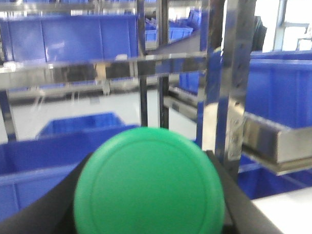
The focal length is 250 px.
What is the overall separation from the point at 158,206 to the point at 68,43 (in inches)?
34.54

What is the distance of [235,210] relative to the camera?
7.8 centimetres

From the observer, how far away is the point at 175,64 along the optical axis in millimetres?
548

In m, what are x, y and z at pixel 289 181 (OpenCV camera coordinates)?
(0.576, 0.279, 1.137)

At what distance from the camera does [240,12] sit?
22.67 inches

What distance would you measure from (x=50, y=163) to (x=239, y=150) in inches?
24.38

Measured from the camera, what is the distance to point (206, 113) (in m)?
0.62

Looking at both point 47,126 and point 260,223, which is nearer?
point 260,223

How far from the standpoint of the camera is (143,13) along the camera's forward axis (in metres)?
1.04

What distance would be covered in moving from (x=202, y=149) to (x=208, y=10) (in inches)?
12.95

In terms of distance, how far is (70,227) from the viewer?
7.7 cm

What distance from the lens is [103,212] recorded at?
0.07 m

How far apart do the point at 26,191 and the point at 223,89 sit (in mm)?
525

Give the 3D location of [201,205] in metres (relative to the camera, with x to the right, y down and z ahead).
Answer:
(0.013, 0.025, 0.074)

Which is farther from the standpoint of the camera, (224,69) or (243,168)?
(243,168)

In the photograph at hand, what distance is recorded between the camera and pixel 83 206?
0.07 m

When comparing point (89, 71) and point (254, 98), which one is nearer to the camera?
point (89, 71)
